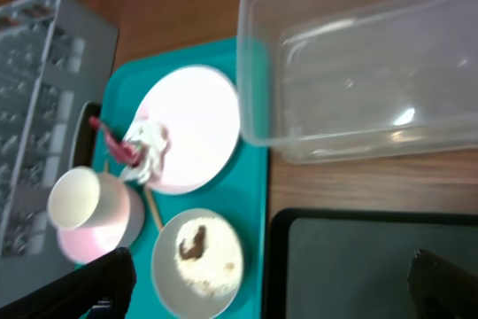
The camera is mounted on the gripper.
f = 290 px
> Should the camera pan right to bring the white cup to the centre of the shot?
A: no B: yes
A
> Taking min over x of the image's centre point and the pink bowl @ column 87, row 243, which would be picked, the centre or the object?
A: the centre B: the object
B
